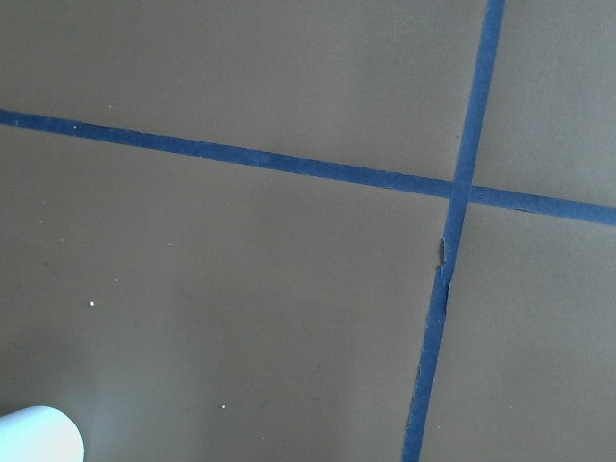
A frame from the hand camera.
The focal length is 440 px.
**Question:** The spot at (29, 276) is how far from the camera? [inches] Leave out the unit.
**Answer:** 11.7

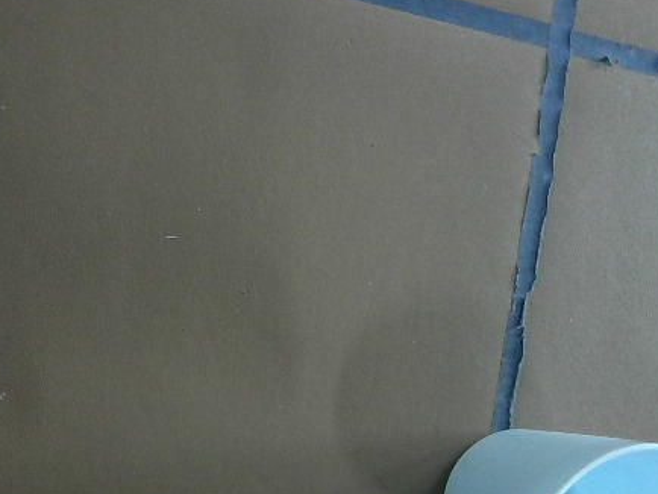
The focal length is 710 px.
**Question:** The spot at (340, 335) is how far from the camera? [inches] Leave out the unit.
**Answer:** 10.2

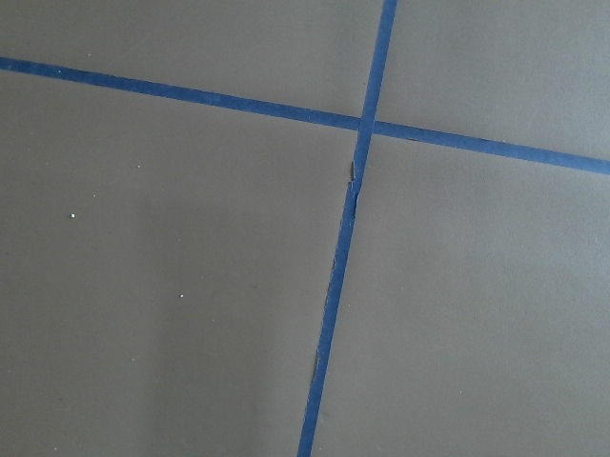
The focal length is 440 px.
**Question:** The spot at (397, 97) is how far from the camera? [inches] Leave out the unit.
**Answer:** 13.5

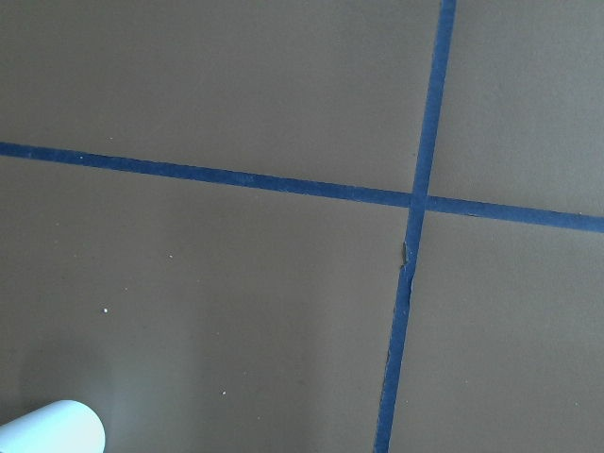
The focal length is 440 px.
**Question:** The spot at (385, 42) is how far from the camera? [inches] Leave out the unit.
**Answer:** 11.8

